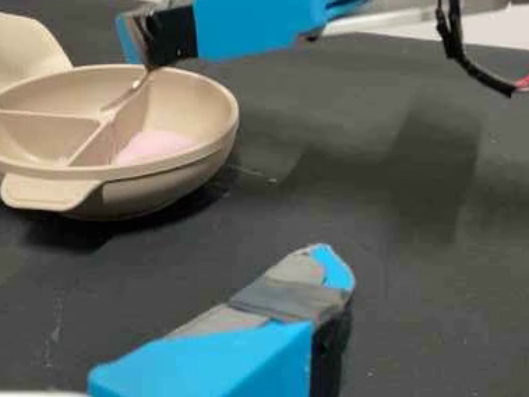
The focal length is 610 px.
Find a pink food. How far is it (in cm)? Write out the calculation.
Pixel: (148, 146)
Opposite edges: (120, 151), (186, 137)
Size in pixels = √((186 − 120)² + (151 − 137)²) = 67 px
Physical size ≈ 5.0 cm
Distance = focal length × physical size ÷ size in pixels = 610 × 5.0 ÷ 67 = 45.5 cm
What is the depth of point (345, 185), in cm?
40.4
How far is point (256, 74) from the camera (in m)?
0.561
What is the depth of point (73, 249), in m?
0.355
